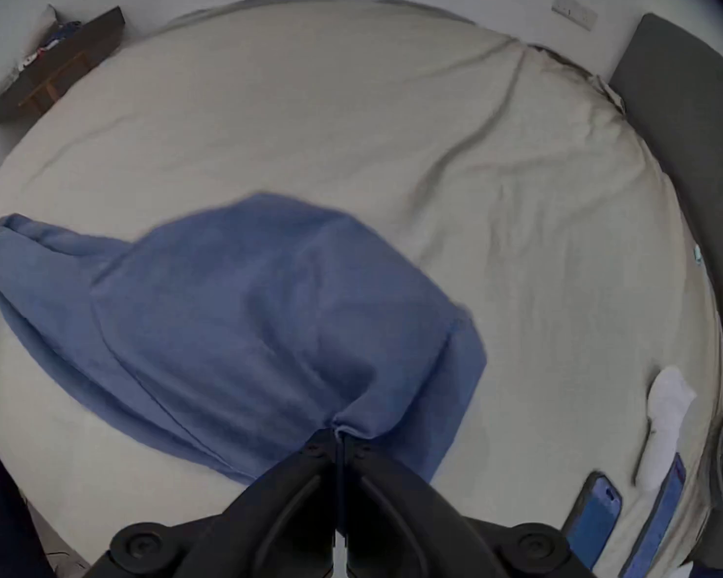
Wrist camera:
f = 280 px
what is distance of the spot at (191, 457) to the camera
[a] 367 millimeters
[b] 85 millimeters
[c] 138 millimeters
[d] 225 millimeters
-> c
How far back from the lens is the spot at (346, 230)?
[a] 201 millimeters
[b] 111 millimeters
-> a
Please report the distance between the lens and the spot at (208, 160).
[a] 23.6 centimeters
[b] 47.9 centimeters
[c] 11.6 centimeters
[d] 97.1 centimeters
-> a
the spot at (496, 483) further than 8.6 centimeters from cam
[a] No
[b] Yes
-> b
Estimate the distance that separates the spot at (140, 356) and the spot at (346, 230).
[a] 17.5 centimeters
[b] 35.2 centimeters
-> a
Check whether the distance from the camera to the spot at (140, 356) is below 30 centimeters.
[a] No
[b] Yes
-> b
